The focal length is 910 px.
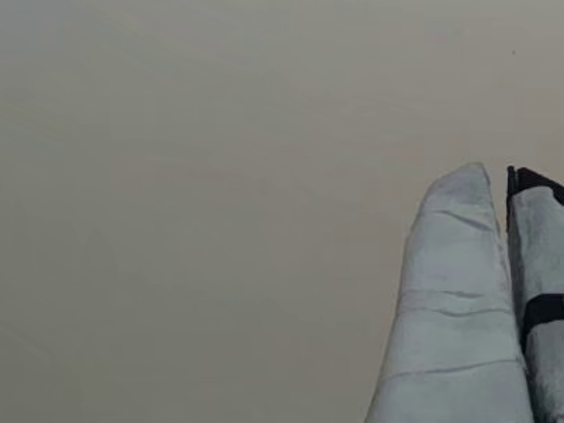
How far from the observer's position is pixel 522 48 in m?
0.282

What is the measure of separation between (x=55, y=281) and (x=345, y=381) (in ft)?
0.264

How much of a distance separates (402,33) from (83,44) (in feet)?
0.327

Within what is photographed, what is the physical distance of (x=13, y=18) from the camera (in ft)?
1.007

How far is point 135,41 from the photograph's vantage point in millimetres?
296

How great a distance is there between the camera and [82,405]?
0.750ft

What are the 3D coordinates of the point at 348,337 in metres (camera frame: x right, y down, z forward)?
(0.017, 0.032, 0.233)

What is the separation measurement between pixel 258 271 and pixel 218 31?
90 mm

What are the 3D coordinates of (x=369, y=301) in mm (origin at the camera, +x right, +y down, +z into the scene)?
(23, 24, 237)

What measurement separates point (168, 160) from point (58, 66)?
5.3cm

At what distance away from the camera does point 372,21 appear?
0.960ft

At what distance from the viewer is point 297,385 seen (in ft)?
0.743

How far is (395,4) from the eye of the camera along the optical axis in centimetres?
29.8

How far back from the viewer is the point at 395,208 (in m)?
0.250

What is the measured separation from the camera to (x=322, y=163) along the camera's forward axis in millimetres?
261

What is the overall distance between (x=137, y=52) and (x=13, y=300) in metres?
0.089

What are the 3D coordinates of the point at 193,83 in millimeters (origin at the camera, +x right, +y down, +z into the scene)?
(-25, -38, 283)

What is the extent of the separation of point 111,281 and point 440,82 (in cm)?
11.3
